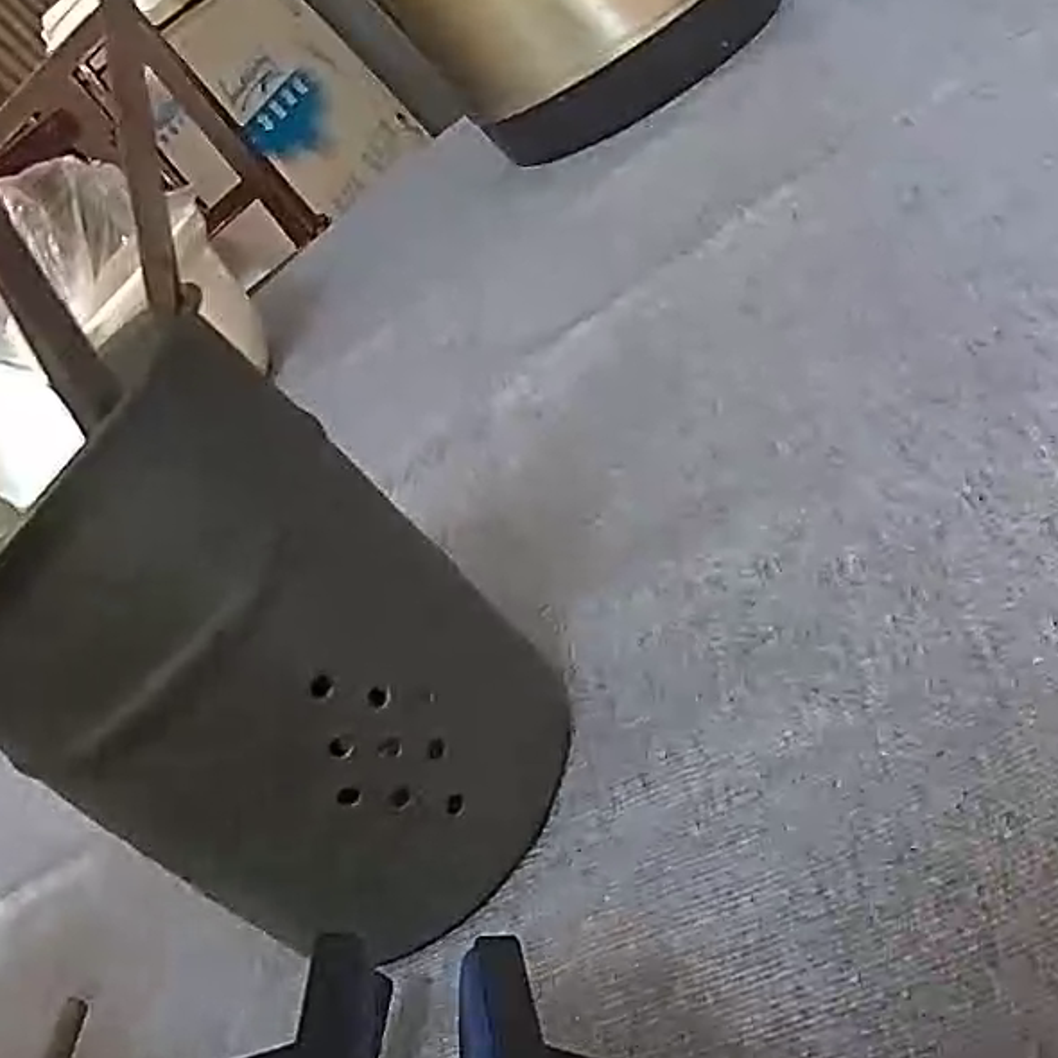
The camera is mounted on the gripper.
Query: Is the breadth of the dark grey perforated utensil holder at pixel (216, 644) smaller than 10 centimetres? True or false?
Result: true
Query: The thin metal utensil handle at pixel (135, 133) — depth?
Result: 14.7 centimetres
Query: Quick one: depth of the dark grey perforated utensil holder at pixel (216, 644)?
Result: 15.1 centimetres
